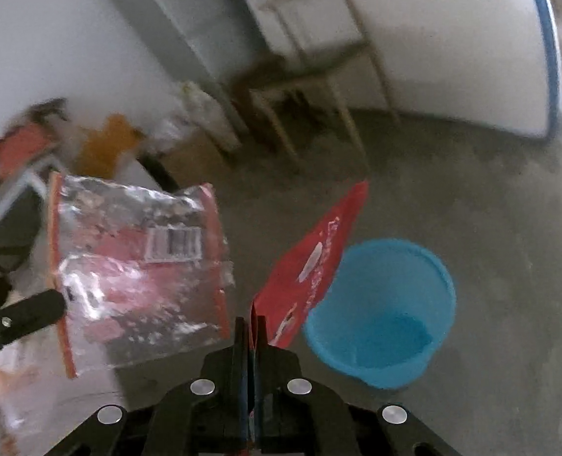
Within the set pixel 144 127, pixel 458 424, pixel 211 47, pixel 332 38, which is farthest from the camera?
pixel 144 127

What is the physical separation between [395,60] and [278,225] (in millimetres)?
839

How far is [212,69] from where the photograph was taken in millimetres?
1464

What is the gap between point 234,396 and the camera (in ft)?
0.237

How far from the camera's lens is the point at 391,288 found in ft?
1.697

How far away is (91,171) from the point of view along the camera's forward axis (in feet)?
4.694

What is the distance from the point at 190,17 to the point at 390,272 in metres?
1.596

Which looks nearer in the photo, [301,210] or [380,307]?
[380,307]

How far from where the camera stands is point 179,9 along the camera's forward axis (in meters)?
1.242

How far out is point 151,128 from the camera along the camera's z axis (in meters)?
1.846

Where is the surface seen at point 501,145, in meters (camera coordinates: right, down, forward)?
(0.802, -0.315, 0.845)

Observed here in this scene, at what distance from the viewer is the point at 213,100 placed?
5.090 feet

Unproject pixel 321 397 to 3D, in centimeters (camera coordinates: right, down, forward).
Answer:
(1.1, 4.3, 6.8)

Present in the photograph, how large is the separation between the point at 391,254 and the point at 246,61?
1.495 metres

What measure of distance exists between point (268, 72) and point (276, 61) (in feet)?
0.219

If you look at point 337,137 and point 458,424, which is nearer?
point 458,424

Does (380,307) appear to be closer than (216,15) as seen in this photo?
Yes

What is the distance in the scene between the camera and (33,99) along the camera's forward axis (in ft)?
4.243

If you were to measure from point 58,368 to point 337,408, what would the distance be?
1.022ft

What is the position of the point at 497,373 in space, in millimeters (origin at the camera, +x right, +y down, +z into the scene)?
(431, 266, 422)

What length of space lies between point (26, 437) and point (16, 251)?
5.826 ft

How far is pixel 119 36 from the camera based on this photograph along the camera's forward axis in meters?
1.518

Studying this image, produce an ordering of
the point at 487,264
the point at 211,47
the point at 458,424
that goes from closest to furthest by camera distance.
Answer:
the point at 458,424 → the point at 487,264 → the point at 211,47
